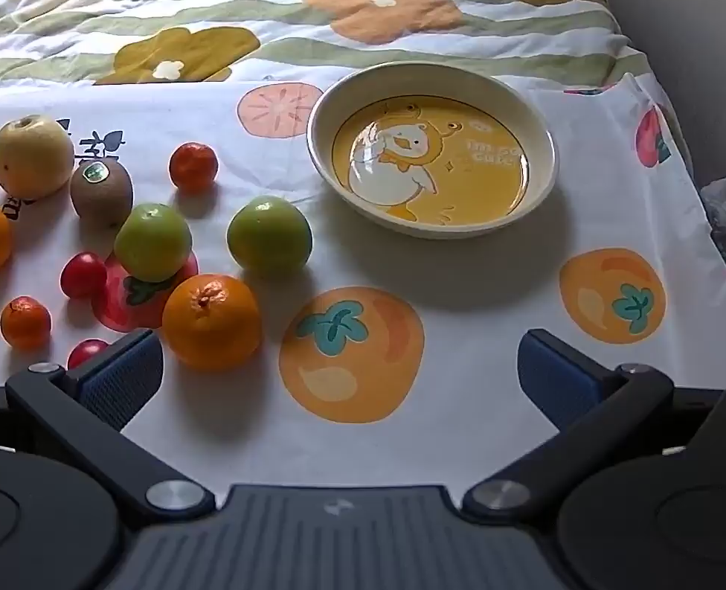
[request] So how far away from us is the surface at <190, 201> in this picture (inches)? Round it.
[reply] 16
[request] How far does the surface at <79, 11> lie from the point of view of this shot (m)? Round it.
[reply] 0.90
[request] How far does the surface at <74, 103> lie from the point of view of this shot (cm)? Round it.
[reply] 48
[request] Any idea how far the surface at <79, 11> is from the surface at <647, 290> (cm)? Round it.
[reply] 110
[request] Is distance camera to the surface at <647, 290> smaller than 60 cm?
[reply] Yes.
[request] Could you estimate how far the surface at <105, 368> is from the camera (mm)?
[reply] 105
